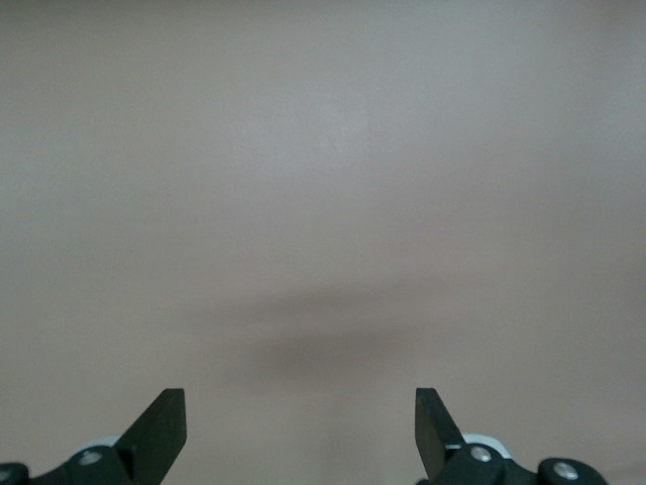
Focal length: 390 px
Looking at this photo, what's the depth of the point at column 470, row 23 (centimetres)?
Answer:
Roughly 56.4 cm
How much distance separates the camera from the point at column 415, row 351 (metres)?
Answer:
Roughly 0.631 m
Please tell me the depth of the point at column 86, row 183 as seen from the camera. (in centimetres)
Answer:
Roughly 59.2 cm
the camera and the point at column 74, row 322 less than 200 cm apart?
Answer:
Yes
